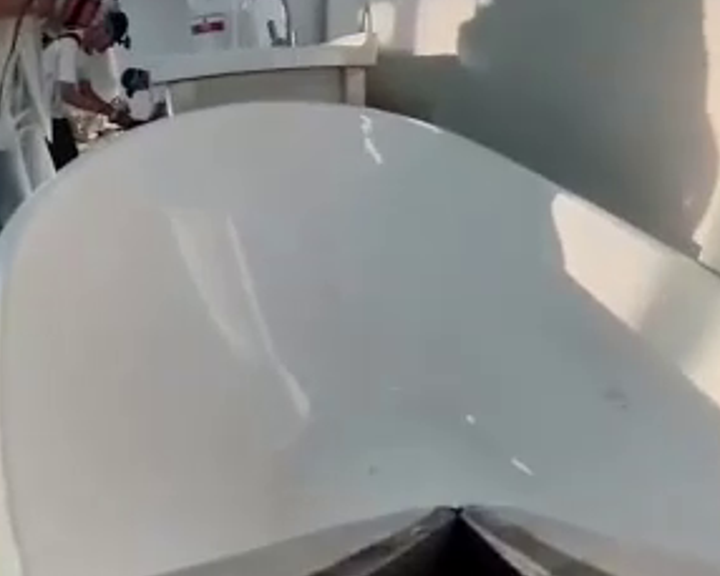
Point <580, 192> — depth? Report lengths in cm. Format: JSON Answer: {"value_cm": 65}
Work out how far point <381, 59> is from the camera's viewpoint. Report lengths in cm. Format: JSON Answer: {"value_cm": 116}
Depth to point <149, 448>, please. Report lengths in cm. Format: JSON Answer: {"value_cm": 54}
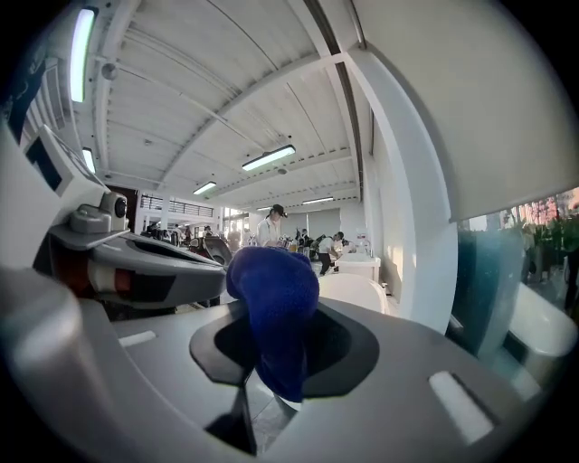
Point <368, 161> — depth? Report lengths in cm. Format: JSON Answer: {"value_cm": 217}
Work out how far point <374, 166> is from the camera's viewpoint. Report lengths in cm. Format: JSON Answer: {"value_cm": 211}
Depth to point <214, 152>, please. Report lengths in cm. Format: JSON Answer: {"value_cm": 254}
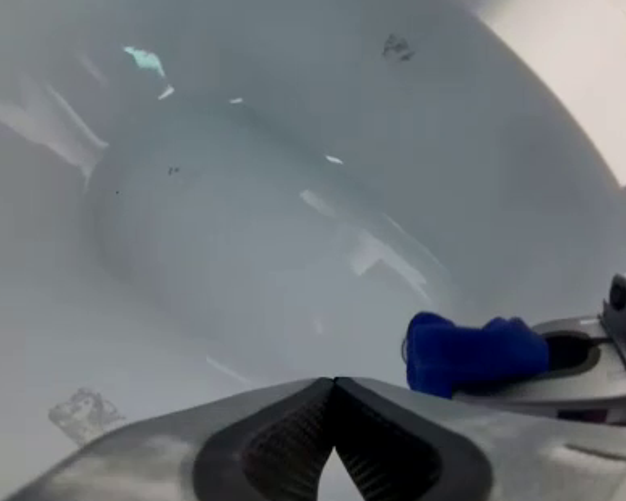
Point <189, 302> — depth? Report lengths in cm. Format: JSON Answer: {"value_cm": 34}
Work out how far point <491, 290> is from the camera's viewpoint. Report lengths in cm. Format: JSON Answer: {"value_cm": 35}
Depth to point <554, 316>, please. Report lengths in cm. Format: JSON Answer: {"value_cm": 28}
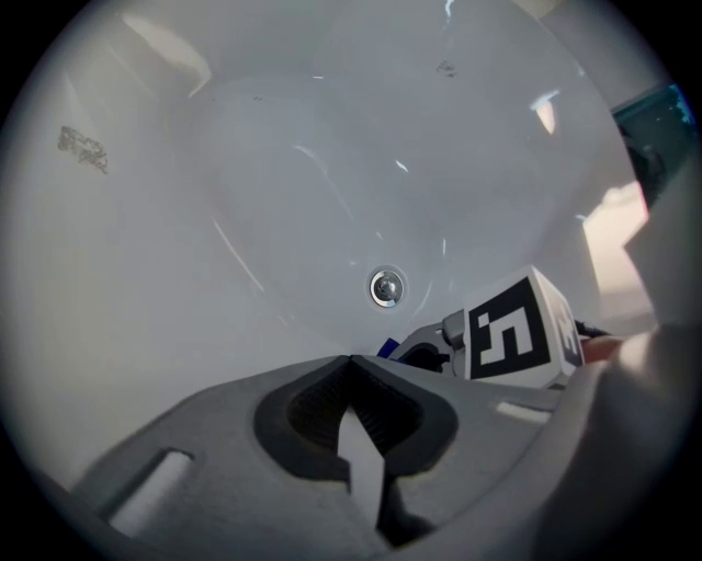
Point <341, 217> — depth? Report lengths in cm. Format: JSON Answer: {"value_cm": 26}
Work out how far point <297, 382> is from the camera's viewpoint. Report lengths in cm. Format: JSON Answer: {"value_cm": 7}
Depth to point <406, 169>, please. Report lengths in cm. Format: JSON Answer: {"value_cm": 27}
